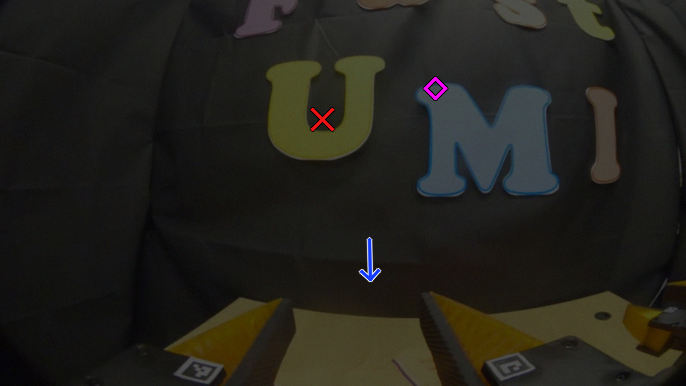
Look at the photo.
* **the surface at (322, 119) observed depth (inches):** 31.2
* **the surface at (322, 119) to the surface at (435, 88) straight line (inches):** 13.8
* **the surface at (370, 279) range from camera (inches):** 27.6
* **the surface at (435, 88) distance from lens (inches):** 27.6
